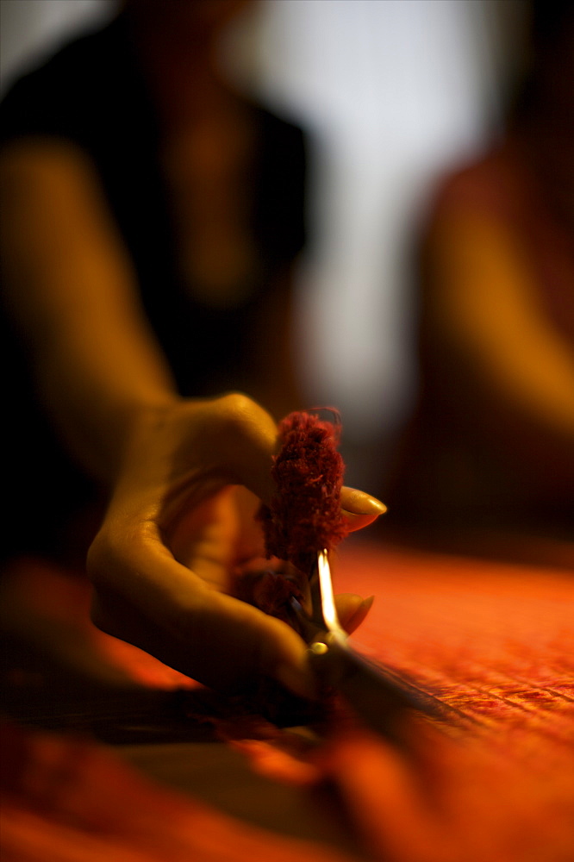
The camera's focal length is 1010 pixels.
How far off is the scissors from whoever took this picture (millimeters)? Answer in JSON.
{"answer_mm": 306}
